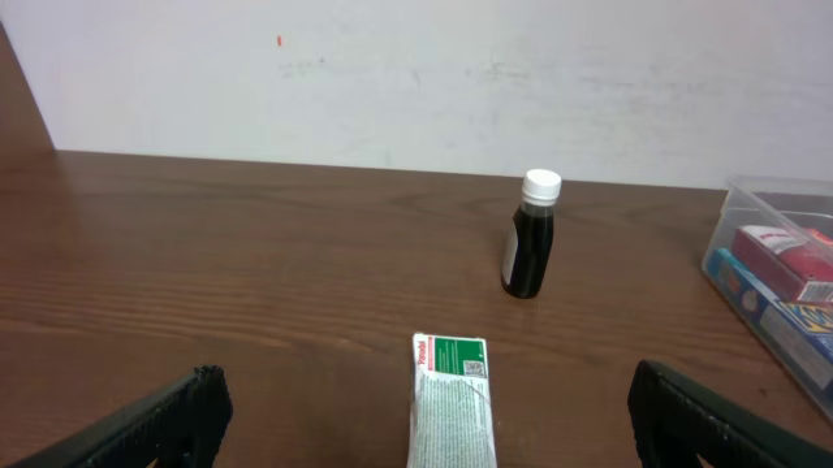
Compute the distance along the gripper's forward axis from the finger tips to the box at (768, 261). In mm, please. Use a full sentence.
The approach depth from the fingertips to the box at (768, 261) is about 245 mm.
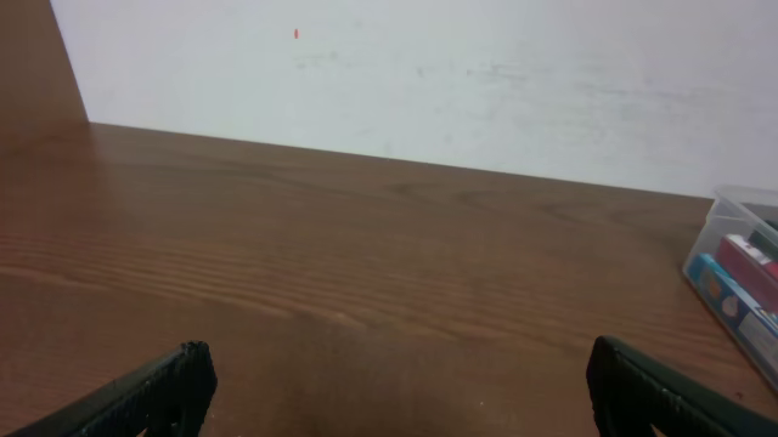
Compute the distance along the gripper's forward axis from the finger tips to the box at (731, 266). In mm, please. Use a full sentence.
The approach depth from the fingertips to the box at (731, 266) is about 241 mm.
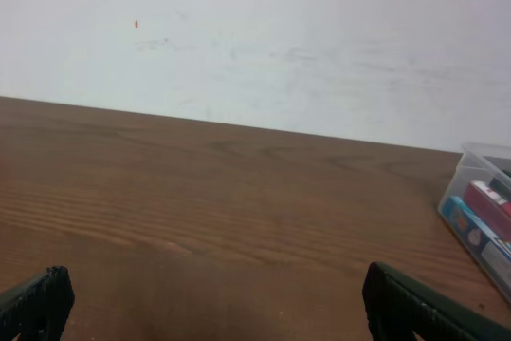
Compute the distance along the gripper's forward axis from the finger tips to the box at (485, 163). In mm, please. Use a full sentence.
The approach depth from the fingertips to the box at (485, 163) is about 251 mm.
